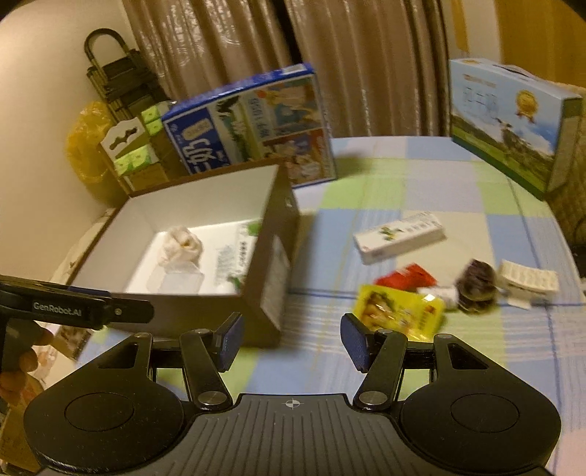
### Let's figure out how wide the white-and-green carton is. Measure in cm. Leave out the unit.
4.9

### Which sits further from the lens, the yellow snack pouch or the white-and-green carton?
white-and-green carton

